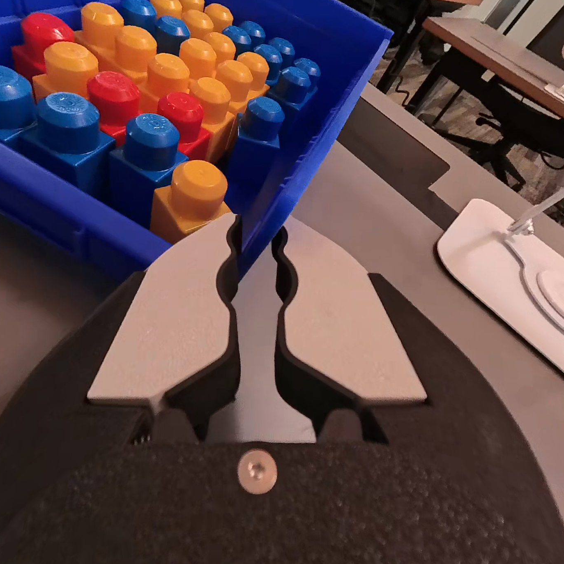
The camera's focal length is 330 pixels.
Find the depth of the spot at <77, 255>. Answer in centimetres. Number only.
13.8
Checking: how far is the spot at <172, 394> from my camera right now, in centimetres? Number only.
6.6
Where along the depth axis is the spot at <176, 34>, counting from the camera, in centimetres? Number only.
21.9
